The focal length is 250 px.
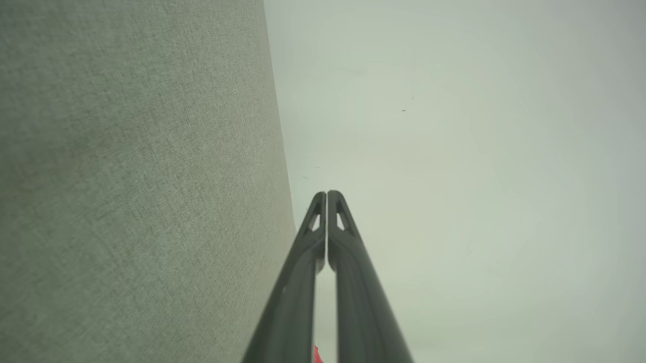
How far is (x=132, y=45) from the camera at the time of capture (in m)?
0.164

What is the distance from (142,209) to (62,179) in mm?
54

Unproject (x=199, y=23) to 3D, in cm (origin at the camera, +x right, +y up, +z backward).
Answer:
(-11.7, 16.3, -22.9)

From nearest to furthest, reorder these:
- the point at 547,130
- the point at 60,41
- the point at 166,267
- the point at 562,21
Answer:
the point at 60,41 → the point at 166,267 → the point at 562,21 → the point at 547,130

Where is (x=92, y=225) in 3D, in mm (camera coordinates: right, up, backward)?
(-135, -19, -138)

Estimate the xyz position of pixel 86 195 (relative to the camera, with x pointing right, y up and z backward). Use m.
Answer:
(-0.135, -0.002, -0.135)

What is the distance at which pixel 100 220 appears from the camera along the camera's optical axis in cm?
14.4

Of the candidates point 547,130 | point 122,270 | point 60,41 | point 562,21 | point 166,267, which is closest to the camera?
point 60,41

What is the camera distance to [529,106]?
0.450m

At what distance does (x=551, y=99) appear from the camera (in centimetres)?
44.1

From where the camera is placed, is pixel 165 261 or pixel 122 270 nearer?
pixel 122 270

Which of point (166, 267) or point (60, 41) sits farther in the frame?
point (166, 267)

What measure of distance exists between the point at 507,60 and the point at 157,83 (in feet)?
1.787

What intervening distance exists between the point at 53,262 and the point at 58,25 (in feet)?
0.408

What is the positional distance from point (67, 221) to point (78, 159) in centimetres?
3.5

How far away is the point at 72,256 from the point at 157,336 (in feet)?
0.307

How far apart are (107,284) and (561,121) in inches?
27.74

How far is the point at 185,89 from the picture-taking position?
0.716 feet

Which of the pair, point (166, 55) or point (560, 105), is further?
point (560, 105)

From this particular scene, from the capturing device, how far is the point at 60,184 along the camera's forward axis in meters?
0.123

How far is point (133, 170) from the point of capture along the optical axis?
0.166 meters

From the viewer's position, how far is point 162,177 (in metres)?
0.190

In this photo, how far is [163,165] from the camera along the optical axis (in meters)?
0.191
